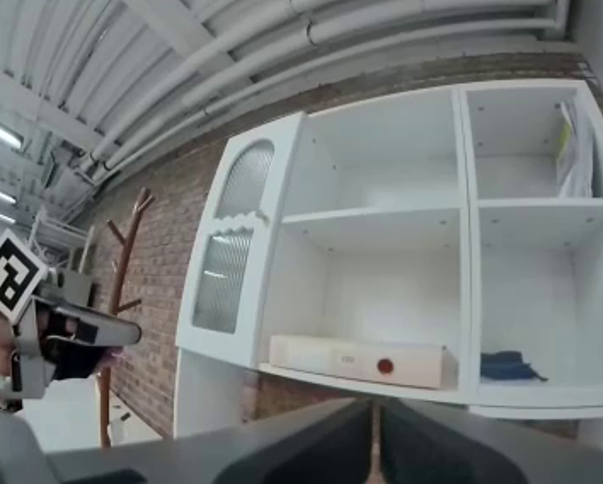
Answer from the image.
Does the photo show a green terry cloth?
No
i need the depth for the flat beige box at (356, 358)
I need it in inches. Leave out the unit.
14.9
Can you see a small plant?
No
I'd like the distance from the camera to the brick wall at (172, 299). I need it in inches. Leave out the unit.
51.9
